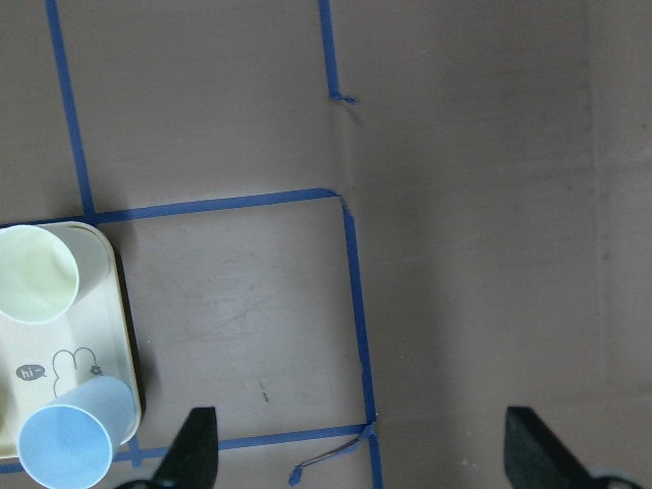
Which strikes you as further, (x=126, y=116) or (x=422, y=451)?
(x=422, y=451)

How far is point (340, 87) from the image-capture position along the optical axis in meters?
0.431

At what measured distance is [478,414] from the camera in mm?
478

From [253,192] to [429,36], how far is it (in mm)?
214

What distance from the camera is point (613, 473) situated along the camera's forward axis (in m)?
0.491

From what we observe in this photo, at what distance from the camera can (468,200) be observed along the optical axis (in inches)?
17.66

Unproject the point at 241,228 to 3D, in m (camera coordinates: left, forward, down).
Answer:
(0.082, 0.447, -0.017)

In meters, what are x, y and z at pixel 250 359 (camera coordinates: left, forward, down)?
(0.077, 0.465, 0.111)

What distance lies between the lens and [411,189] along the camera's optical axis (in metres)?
0.446

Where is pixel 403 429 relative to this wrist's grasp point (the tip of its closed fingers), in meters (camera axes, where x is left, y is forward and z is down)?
(-0.064, 0.318, 0.128)

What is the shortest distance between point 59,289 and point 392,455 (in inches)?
14.45

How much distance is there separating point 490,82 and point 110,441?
0.453 meters

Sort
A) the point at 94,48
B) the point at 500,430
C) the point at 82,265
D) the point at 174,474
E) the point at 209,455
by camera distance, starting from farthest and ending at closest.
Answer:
1. the point at 500,430
2. the point at 94,48
3. the point at 82,265
4. the point at 209,455
5. the point at 174,474

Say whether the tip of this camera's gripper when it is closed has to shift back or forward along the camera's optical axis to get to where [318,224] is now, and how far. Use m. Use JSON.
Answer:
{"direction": "forward", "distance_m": 0.288}

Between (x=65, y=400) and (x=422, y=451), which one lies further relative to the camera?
(x=422, y=451)

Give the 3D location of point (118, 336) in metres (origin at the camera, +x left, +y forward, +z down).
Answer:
(0.203, 0.458, 0.088)

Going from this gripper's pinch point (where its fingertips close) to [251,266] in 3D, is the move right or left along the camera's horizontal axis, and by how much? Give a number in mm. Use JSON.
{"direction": "left", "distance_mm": 86}

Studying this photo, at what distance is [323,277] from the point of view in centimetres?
45.5

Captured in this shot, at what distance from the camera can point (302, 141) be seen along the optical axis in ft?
1.434

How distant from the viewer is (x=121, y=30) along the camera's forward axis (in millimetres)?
420

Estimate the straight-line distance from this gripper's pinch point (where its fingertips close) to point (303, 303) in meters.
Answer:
0.300

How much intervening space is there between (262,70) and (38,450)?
0.382m

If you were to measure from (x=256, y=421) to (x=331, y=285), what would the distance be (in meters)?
0.157

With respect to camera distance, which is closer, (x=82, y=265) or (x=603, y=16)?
(x=82, y=265)

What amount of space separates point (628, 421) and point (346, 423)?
0.950 feet

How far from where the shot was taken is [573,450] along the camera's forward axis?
487 mm

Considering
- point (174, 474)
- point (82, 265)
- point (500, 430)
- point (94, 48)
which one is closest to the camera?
point (174, 474)
